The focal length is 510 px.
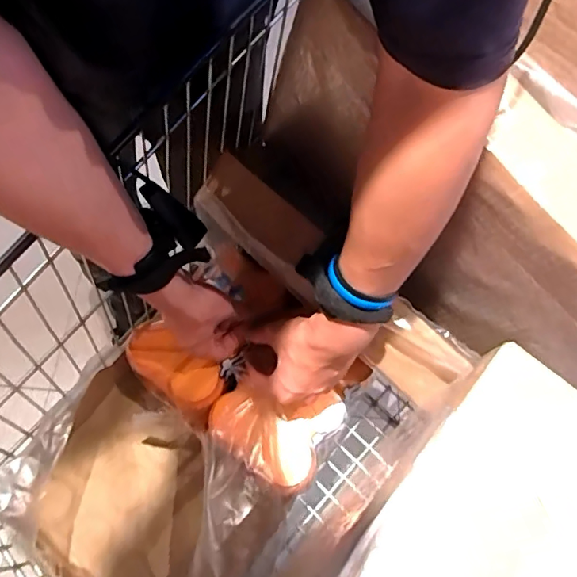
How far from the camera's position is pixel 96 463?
2.153 feet

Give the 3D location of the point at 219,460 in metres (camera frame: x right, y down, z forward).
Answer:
(-0.073, 0.173, 0.551)

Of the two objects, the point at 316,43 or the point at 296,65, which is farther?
the point at 296,65

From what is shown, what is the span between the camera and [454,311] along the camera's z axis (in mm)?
520

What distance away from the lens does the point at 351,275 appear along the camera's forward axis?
1.330ft

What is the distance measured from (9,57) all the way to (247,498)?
0.451 metres

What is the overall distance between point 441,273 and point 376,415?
287mm

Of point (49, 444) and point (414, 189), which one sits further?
point (49, 444)

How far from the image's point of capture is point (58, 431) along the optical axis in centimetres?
55.8

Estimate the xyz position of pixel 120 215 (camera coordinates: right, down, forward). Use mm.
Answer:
(-129, -56, 374)

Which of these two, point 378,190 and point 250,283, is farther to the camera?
point 250,283

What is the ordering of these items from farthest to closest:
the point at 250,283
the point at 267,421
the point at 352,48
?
the point at 250,283 > the point at 267,421 > the point at 352,48

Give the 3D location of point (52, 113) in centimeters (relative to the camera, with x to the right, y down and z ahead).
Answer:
(-14.6, -10.8, 29.1)

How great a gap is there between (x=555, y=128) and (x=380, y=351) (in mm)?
252

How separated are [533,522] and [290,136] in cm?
40.5

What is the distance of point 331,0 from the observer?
0.378 m

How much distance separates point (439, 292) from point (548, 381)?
20.0 cm

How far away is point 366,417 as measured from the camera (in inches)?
28.18

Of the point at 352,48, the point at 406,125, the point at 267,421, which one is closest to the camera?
the point at 406,125

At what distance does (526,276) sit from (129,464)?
51.2cm

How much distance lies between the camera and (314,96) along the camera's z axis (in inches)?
18.45

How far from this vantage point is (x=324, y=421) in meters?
0.590

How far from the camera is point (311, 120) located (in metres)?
0.497
